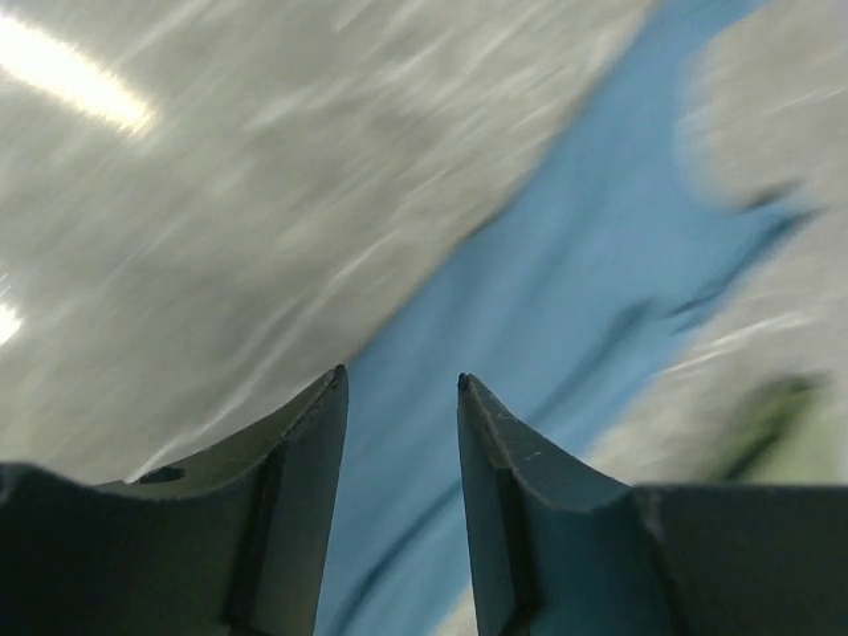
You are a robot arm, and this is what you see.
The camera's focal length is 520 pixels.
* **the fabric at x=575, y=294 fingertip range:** 242 mm
